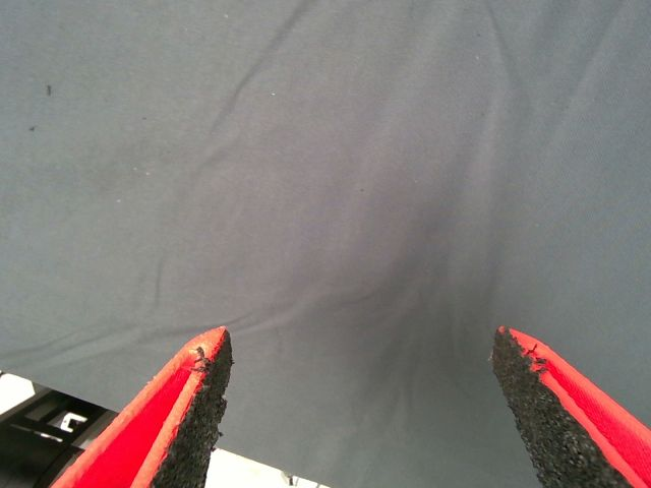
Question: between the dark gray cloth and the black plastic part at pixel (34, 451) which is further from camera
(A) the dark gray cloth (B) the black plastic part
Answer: (B) the black plastic part

